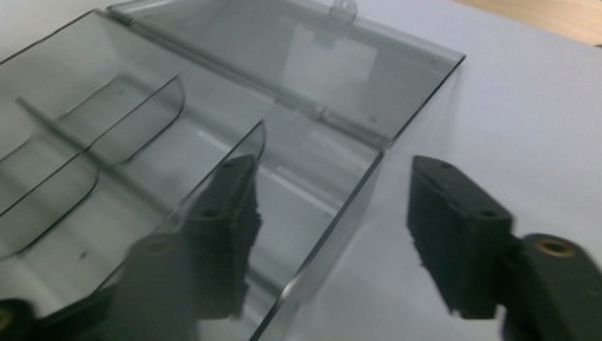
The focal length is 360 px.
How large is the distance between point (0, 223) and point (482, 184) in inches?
9.24

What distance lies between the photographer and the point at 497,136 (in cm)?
19.5

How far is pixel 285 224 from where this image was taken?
0.557 feet

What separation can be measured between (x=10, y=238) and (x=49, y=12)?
19.4cm

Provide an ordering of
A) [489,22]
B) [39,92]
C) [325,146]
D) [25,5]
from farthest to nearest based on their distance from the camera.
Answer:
1. [25,5]
2. [489,22]
3. [39,92]
4. [325,146]

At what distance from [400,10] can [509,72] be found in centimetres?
8.8

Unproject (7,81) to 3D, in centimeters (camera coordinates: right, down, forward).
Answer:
(-18.9, -5.8, 23.1)

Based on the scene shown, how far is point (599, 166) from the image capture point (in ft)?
0.599

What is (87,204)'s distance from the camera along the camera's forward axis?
17.7 centimetres

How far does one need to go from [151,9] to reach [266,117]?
14.8 cm

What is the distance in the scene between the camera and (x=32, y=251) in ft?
0.541

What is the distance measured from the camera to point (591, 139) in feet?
0.630

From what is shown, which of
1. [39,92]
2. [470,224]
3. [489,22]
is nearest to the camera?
[470,224]

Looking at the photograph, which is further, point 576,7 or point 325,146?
point 576,7

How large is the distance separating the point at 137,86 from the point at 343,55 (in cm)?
13.1

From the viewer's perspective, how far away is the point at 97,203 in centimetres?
17.7

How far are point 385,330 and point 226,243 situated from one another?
0.098 m

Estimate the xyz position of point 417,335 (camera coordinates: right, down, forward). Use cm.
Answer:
(4.6, 6.4, 14.2)

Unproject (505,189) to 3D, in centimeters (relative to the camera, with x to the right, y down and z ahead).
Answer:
(10.0, 0.9, 17.7)

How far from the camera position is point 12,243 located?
0.551 feet

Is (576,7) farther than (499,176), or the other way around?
(576,7)

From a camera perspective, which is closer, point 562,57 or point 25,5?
point 562,57

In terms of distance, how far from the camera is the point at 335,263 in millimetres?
159
